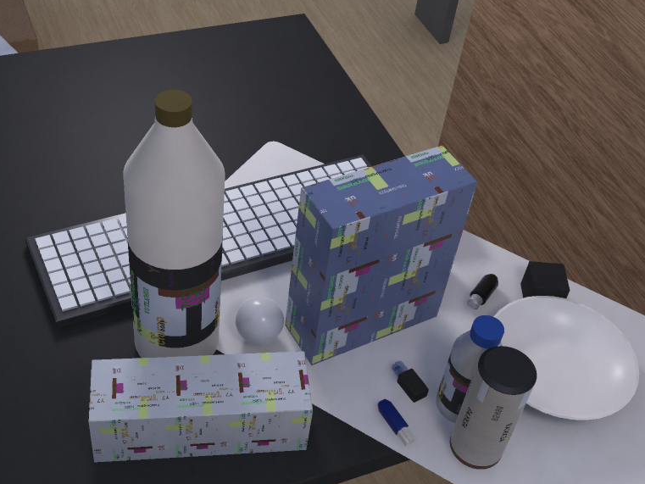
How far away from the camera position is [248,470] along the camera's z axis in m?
0.870

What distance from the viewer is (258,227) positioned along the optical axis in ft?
3.521

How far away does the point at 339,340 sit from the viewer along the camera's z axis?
956 mm

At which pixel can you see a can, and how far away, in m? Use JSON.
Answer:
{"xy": [492, 406], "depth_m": 0.820}

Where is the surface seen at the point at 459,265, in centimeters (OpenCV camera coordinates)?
(16.2, 2.8, 108.8)

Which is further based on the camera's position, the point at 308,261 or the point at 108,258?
the point at 108,258

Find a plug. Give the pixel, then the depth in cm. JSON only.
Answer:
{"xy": [396, 421], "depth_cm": 91.0}

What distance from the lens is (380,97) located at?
9.337 feet

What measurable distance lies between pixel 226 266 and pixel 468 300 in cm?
27.4

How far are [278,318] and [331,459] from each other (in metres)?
0.156

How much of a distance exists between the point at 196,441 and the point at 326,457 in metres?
0.128

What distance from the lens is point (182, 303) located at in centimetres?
86.5

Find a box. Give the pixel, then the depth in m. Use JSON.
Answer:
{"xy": [199, 405], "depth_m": 0.832}

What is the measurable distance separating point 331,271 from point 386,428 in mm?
177

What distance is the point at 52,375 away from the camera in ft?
3.025

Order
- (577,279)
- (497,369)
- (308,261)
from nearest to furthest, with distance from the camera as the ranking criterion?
(497,369) < (308,261) < (577,279)

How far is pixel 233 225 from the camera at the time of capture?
107.1cm

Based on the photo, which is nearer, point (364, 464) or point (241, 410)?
point (241, 410)

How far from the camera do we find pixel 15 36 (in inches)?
95.09

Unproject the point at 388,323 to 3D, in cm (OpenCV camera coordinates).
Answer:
(7.1, 8.7, 98.3)
